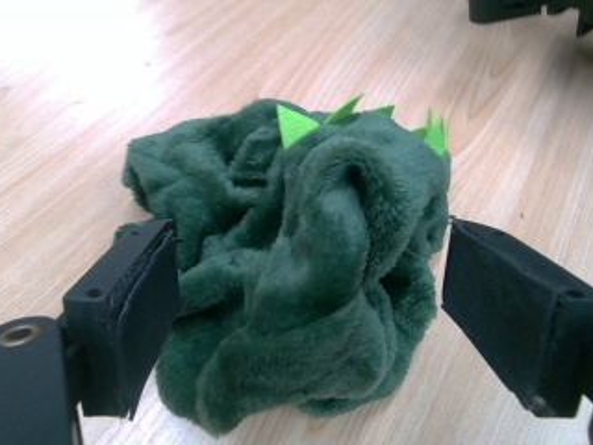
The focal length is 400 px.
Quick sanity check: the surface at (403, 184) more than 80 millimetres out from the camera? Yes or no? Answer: yes
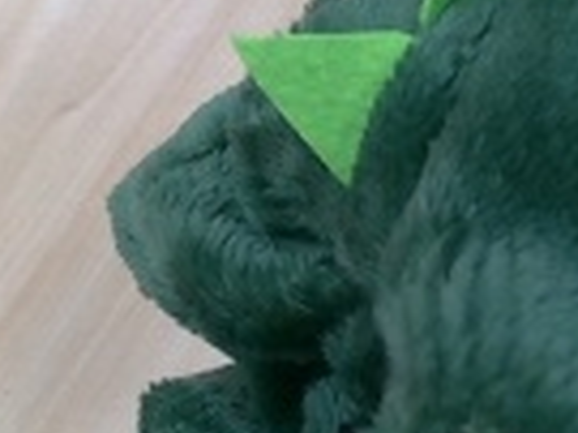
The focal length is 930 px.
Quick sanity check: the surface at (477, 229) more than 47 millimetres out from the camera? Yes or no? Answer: yes
